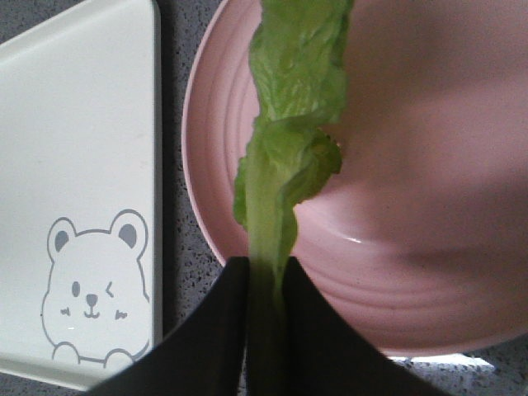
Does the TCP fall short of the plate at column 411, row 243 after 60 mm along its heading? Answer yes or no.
No.
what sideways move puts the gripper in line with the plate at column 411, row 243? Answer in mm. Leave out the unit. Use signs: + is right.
+61
